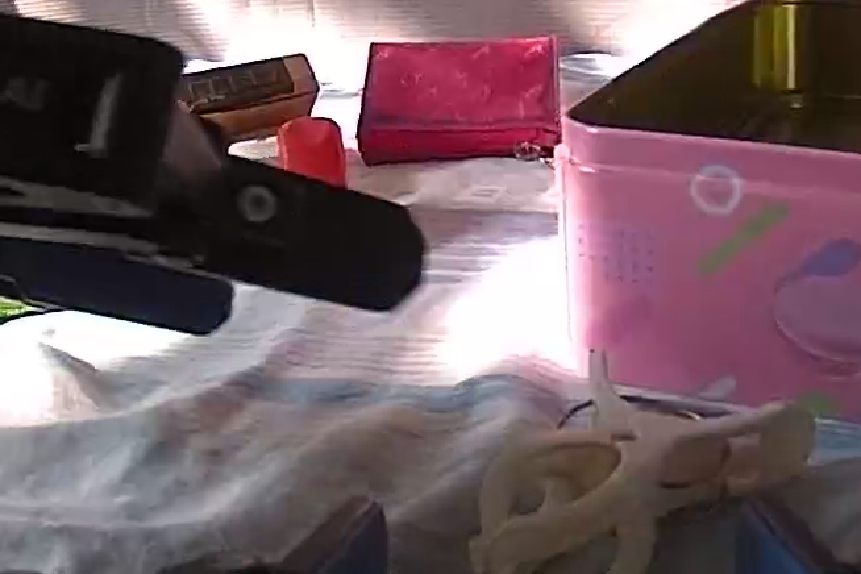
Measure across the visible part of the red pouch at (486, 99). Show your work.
Physical span ~ 9.3 cm
Edges: (361, 104), (558, 97)
Span in pixels = sqrt((558 - 361)**2 + (104 - 97)**2) = 197 px
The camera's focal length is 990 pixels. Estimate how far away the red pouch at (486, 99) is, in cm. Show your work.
Distance from the camera = focal length * physical span / span in pixels = 990 * 9.3 / 197 = 46.7 cm
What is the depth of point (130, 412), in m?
0.244
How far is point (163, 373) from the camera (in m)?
0.265
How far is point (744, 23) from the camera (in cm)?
41.7
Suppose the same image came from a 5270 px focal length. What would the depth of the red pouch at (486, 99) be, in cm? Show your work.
Distance from the camera = focal length * physical span / span in pixels = 5270 * 9.3 / 197 = 248.8 cm
